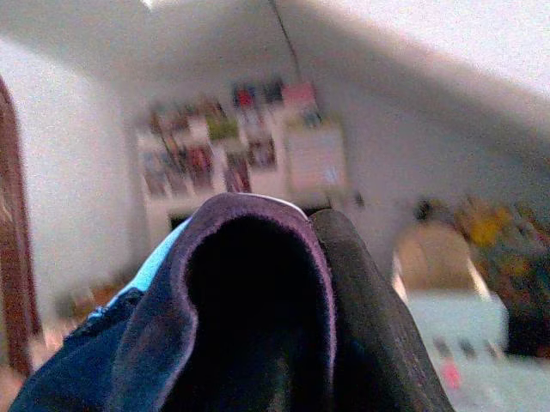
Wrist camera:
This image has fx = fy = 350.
Q1. How much distance separates the camera from pixel 70,384?
A1. about 81mm

Q2. What's the camera depth reading for pixel 311,273?
A2. about 64mm

Q3. How far away from the viewer does pixel 417,340 sit?
A3. about 64mm

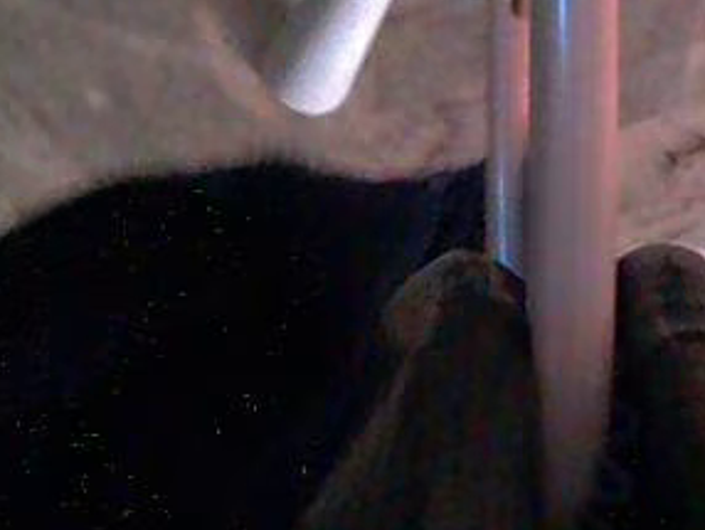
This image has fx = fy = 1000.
Q4. How much distance separates the camera from pixel 45,159?
A4. about 840mm

Q5. What's the camera depth reading for pixel 703,343?
A5. about 69mm

Q6. How far away from the viewer does pixel 619,472 sit?
A6. about 70mm

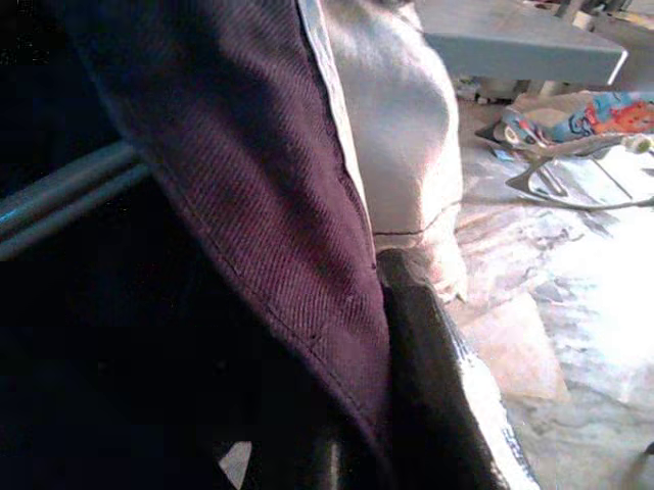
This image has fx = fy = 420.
Q7. How much distance separates the camera from pixel 586,460?
A7. about 843mm

Q8. What's the camera depth reading for pixel 343,280?
A8. about 61mm

Q9. How far away from the viewer does pixel 309,26 sit?
A9. about 66mm

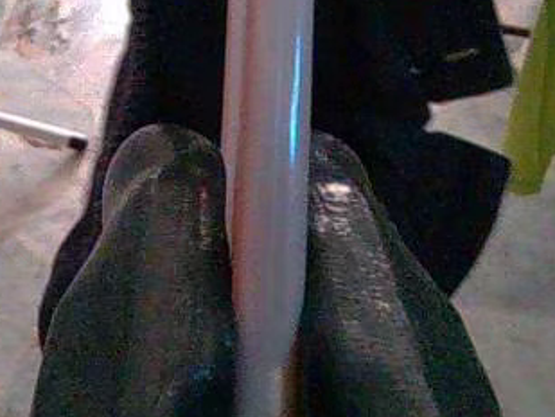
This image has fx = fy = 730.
Q10. How much distance separates the camera from pixel 347,204?
A10. about 74mm

Q11. What's the camera depth reading for pixel 189,252?
A11. about 66mm

Q12. How far away from the viewer does pixel 40,103 sit?
A12. about 1165mm

